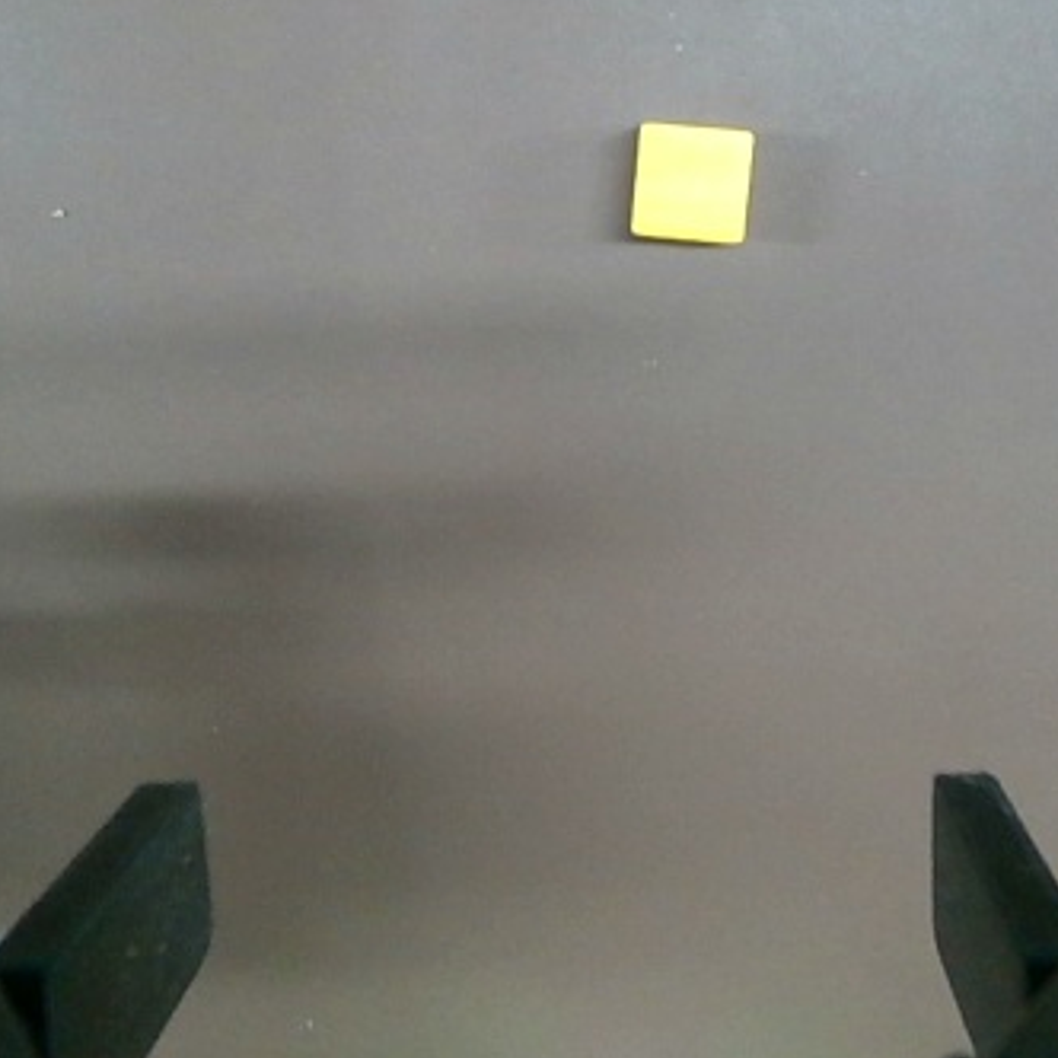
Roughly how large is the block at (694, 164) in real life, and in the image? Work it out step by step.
Real size: about 5.0 cm
Endpoints: (687, 239), (698, 125)
Size in the image = sqrt((698 - 687)^2 + (239 - 125)^2) = 115 px
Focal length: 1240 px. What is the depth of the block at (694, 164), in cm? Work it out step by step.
Distance = focal length * real size / size in the image = 1240 * 5.0 / 115 = 53.9 cm
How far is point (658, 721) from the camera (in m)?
0.632
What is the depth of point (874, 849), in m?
0.641
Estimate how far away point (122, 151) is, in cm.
59.1
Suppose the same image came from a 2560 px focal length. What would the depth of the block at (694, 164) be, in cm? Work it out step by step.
Distance = focal length * real size / size in the image = 2560 * 5.0 / 115 = 111.3 cm
